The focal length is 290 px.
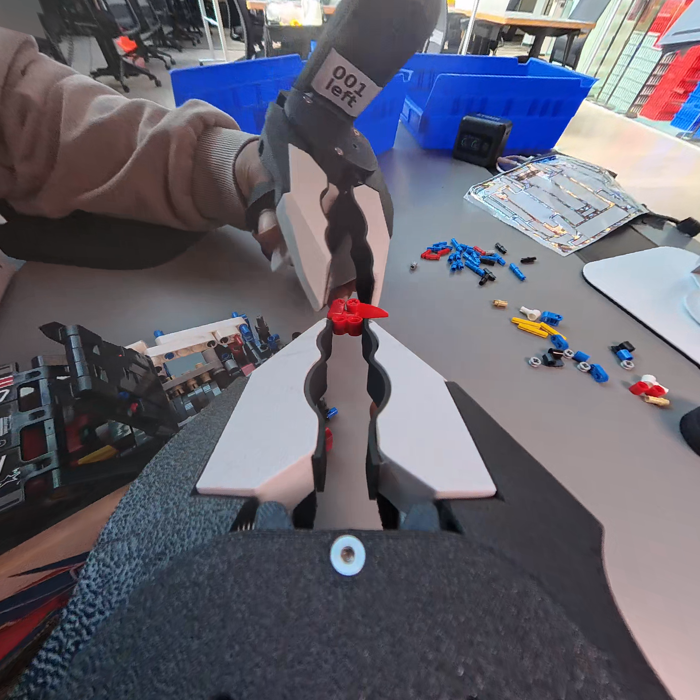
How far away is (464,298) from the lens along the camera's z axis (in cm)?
28.1

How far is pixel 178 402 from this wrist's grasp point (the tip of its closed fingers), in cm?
10.5

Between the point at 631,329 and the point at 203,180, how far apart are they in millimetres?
401

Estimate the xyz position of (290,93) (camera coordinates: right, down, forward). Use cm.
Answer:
(-3.8, -16.6, 19.0)

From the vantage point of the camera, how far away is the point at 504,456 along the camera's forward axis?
7.1cm

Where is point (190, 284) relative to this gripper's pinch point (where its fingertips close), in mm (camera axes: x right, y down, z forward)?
(-150, -47, 124)

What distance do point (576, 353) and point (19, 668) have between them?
34.9cm

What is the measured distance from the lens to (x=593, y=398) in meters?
0.215

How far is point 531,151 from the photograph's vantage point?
55.7cm

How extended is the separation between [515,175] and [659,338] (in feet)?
0.961

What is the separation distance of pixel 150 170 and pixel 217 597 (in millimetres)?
322

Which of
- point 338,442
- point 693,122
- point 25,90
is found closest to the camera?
point 338,442

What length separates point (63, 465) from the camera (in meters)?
0.105

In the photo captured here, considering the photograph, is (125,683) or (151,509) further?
(151,509)

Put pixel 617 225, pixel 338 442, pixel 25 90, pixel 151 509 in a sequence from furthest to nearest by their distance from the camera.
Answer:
pixel 617 225, pixel 25 90, pixel 338 442, pixel 151 509

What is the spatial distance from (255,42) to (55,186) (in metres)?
3.296

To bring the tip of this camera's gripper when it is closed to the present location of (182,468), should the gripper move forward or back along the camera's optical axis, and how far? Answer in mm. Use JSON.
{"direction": "back", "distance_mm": 85}

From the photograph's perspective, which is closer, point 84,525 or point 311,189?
point 84,525

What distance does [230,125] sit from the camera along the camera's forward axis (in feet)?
0.868

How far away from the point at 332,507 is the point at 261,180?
22.1cm

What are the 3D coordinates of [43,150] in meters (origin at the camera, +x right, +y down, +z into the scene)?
(-0.264, -0.172, 0.253)

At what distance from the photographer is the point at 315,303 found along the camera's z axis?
15.2cm

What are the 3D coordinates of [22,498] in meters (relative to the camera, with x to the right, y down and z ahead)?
(-0.111, 0.050, 0.099)

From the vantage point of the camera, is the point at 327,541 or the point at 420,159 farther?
the point at 420,159

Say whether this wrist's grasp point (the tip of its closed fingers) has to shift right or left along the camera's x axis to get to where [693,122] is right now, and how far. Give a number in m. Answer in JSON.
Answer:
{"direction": "right", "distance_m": 3.631}

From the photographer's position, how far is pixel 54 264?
28.6 centimetres

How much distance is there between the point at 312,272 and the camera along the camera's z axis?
15.1 cm
